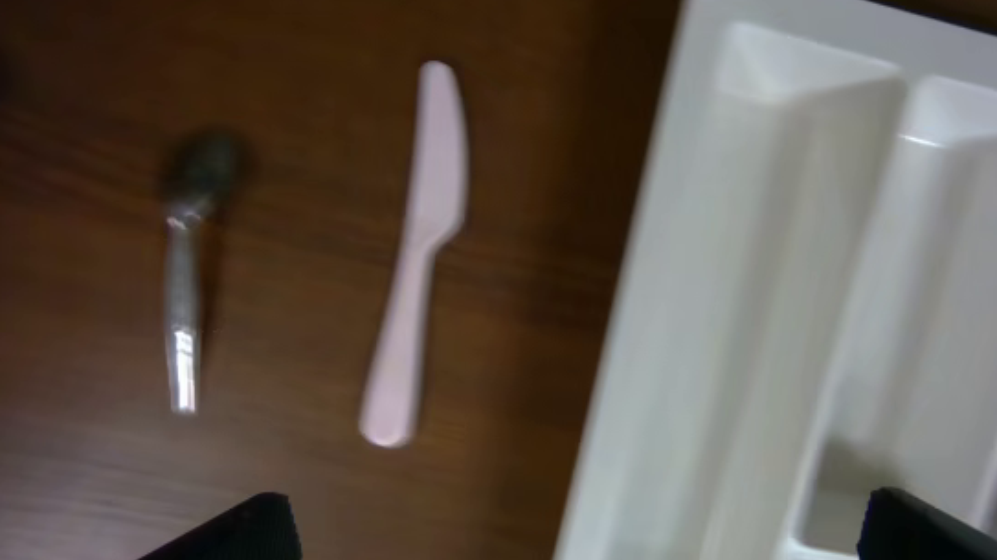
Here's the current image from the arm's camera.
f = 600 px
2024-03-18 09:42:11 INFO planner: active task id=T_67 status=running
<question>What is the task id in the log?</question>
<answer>The task id is T_67.</answer>
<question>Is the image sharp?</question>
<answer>No, it looks soft and slightly blurry.</answer>
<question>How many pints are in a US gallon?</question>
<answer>8 pints</answer>
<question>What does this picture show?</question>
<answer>It shows a spoon, a light pink knife and part of a white compartment tray on dark wood, with black gripper tips at the bottom edge.</answer>
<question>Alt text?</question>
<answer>A metal spoon and a pale pink knife lie on a dark wooden surface beside a white divided tray.</answer>
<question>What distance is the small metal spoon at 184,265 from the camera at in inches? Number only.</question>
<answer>10.5</answer>
